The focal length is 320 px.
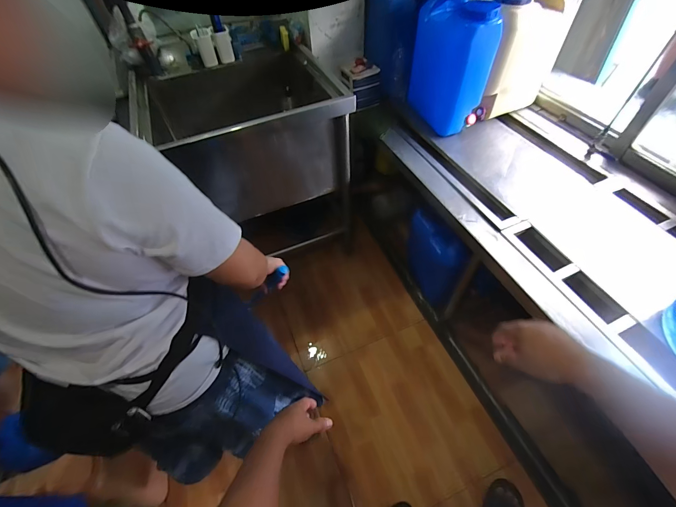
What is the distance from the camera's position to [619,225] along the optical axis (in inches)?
44.49

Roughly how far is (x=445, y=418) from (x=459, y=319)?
1.400 feet

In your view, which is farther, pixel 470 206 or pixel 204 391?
pixel 470 206

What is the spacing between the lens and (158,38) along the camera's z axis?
1.447 m

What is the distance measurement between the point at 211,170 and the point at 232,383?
0.804 meters

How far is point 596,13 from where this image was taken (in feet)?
4.687

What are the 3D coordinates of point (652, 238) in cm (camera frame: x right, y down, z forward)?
(104.2, -5.0, 105.7)

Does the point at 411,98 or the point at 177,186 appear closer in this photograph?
the point at 177,186

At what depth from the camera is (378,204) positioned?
196.5cm

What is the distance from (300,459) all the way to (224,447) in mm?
474

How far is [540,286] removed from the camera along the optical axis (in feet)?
2.948

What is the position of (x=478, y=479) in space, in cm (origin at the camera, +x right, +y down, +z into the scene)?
(51.7, 83.3, 117.7)

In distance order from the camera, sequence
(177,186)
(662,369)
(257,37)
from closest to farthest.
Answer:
(177,186)
(662,369)
(257,37)

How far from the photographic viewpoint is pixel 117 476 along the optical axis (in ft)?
2.971

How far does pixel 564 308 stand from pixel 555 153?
72.0cm

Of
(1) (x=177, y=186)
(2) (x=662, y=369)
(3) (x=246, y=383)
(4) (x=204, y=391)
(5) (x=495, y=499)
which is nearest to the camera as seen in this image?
(1) (x=177, y=186)

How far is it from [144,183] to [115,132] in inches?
2.54

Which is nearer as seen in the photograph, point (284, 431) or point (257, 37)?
point (284, 431)

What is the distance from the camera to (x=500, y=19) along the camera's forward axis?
107.6cm

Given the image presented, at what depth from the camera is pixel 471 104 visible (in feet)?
4.271

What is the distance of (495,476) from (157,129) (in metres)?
2.010

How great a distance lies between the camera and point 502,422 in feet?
4.387

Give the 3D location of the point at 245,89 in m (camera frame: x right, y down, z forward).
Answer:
(-0.455, -0.804, 1.564)
